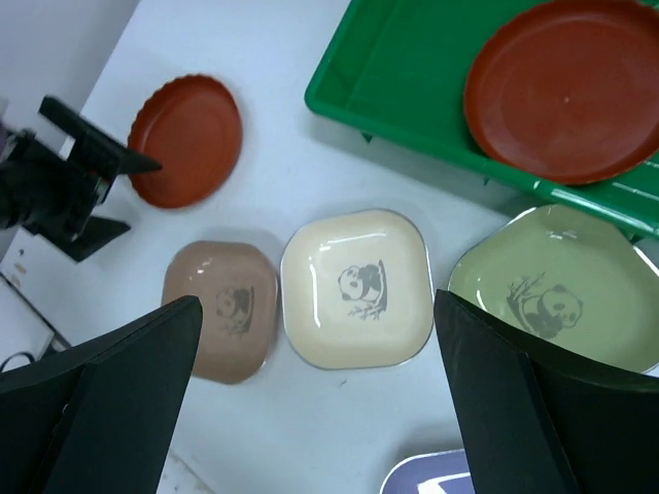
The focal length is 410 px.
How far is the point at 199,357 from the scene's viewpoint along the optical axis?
0.45m

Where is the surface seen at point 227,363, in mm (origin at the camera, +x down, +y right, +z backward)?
(122, -112, -435)

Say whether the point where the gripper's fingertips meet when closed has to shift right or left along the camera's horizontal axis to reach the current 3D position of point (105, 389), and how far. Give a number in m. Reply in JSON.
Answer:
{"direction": "left", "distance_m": 0.044}

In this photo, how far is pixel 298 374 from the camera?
41.4cm

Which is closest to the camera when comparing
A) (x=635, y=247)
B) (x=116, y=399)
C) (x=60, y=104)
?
(x=116, y=399)

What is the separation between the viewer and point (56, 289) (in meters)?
0.56

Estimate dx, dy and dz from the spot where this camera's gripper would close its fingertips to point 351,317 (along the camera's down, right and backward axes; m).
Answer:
(0.047, 0.025, -0.254)

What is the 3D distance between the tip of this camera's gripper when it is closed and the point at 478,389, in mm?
64

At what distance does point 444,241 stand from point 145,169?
1.045 ft

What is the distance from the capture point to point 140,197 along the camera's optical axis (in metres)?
0.50

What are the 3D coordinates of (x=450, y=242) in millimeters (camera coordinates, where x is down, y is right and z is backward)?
(-7, 111, -381)

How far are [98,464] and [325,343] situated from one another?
0.33m

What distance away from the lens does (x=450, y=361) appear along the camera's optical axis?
13.1 cm

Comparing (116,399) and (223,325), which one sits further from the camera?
(223,325)

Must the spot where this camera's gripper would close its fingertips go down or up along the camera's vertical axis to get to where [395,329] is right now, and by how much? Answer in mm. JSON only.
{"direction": "down", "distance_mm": 56}

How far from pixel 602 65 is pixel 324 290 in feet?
1.06

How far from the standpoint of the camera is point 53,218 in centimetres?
39.2

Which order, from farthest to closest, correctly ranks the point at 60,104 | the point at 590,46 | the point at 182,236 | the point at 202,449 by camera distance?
the point at 182,236 → the point at 202,449 → the point at 60,104 → the point at 590,46

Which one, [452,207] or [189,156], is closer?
[452,207]

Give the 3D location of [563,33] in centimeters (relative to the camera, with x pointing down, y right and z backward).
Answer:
(-19.6, 21.0, -36.4)

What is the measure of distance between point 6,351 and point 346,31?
2.029 feet

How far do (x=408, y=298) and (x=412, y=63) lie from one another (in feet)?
0.79

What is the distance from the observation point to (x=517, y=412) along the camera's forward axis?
0.08m

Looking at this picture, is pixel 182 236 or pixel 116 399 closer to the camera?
pixel 116 399

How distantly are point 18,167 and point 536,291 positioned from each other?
46.2cm

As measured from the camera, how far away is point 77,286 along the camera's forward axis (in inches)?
21.43

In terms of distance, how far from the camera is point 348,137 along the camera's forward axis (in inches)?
17.10
